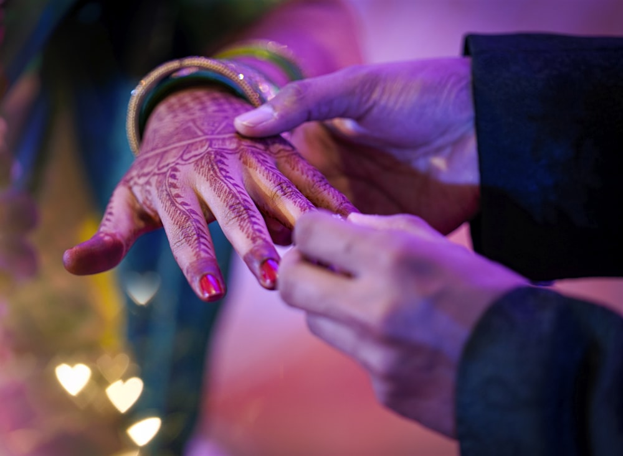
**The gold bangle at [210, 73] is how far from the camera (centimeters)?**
Close to 28.8 centimeters.

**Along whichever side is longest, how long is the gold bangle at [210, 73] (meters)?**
I'd guess 0.065 meters.

